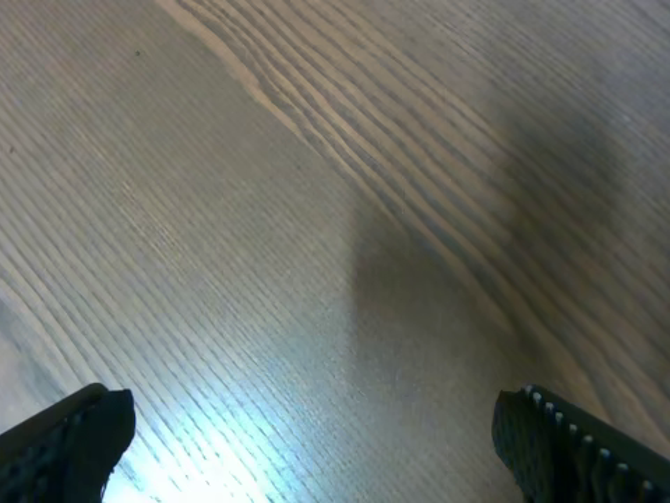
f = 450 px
**Question:** Of point (35, 66) and point (651, 362), which is a longer way from the camera?
**Answer:** Point (35, 66)

**Question:** At what distance from the camera does point (429, 78) appear?
**Answer:** Roughly 26.8 centimetres

**Question:** Based on this photo, what's the distance between point (35, 66) and point (651, 362)?
**Answer:** Roughly 39.4 centimetres

**Question:** Measure how far point (217, 101) and point (429, 78) are from each other.
**Answer:** Roughly 12.7 centimetres

**Question:** Distance of point (2, 285) from the lens?
**Answer:** Roughly 25.1 centimetres

**Question:** Which is closer to where the photo was taken from, point (217, 101) or point (634, 474)?
**Answer:** Point (634, 474)

